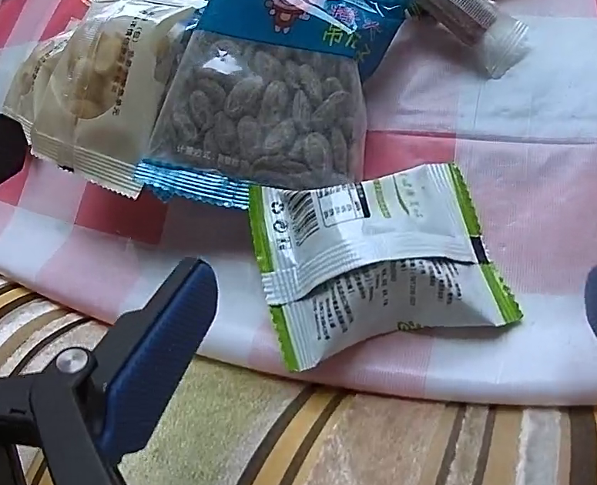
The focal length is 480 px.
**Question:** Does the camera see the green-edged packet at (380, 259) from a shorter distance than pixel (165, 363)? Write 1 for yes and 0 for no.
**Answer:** 0

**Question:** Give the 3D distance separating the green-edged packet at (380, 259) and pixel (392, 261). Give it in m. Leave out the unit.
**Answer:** 0.003

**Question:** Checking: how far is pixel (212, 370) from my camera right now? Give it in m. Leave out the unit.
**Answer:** 0.159

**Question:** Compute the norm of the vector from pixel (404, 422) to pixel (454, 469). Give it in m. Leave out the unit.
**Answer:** 0.023

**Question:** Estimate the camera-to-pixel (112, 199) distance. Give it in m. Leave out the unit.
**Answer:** 0.207

